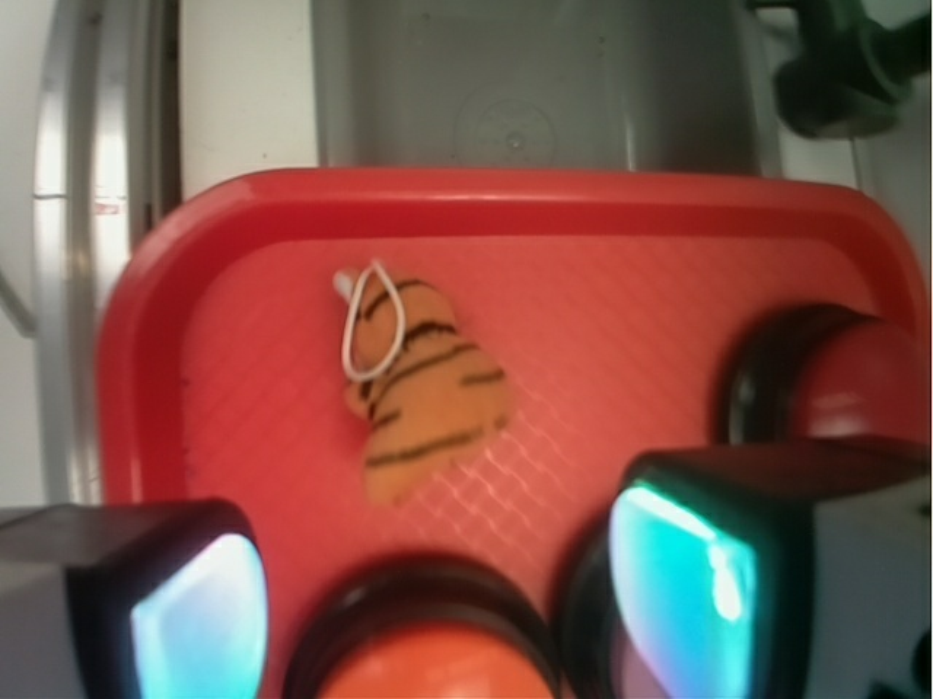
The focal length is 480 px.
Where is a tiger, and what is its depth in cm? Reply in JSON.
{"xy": [439, 404], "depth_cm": 11.3}
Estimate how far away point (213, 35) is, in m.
0.147
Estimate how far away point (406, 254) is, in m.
0.154
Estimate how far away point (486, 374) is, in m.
0.120
